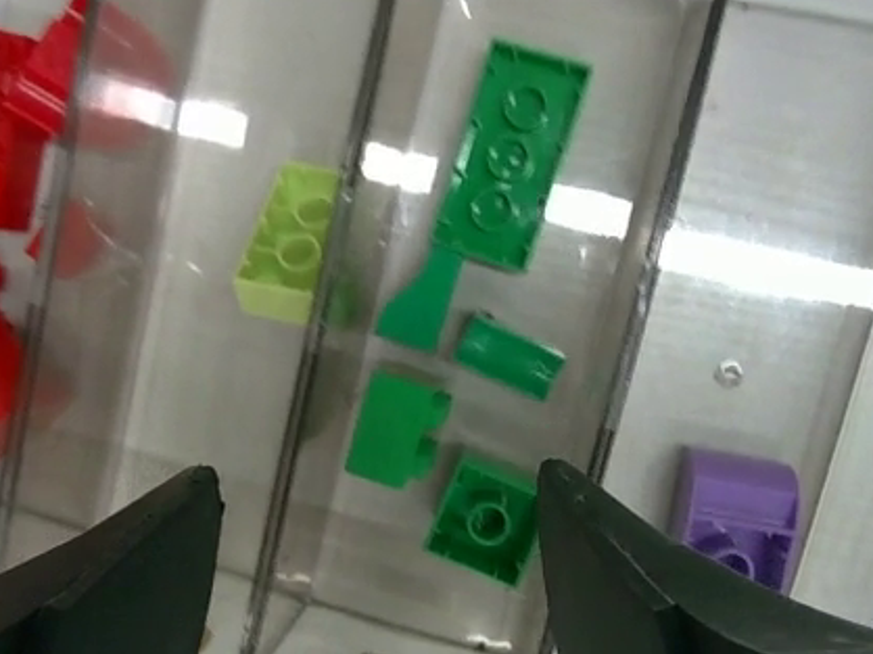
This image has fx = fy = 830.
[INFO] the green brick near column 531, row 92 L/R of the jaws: right
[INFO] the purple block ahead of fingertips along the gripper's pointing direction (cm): 4.4
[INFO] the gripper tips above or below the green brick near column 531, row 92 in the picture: below
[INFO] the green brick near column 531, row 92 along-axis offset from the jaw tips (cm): 14.3
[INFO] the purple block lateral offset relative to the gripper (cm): right 10.1
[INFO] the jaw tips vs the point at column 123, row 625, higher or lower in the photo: higher
